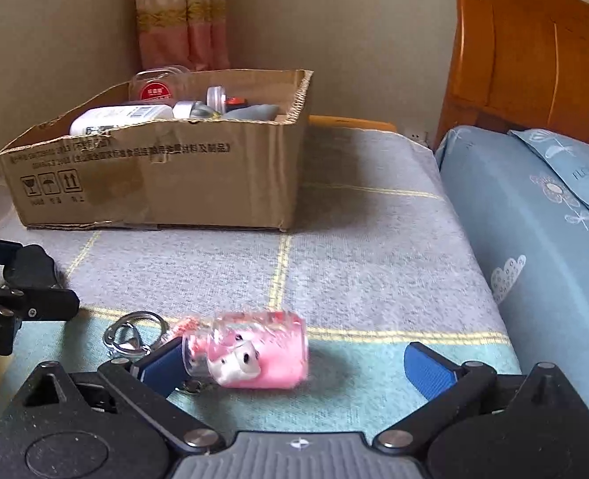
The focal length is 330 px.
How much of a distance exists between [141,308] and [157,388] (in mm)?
82

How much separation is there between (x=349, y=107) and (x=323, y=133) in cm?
78.0

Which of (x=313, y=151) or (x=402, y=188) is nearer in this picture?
(x=402, y=188)

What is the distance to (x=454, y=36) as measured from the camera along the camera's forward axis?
2.812 feet

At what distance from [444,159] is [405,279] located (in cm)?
85.4

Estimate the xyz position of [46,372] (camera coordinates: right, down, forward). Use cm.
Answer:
(-7.1, 3.6, 6.8)

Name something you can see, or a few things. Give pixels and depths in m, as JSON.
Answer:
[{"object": "pink jar keychain", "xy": [258, 352], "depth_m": 0.114}, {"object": "box", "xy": [169, 184], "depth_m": 0.200}]

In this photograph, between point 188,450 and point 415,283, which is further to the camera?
point 415,283

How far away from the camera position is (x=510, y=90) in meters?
0.773

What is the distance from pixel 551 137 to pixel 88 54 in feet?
3.883

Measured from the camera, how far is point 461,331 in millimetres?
161

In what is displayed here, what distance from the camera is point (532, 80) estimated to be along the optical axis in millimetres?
742

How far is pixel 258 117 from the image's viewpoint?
251 millimetres

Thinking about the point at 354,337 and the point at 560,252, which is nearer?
the point at 354,337

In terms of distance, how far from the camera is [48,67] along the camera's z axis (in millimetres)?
436

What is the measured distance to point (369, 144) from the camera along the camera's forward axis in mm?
364

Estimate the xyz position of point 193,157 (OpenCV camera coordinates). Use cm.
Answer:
(-6.1, -5.0, 18.8)

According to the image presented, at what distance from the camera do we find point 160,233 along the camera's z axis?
0.728 feet
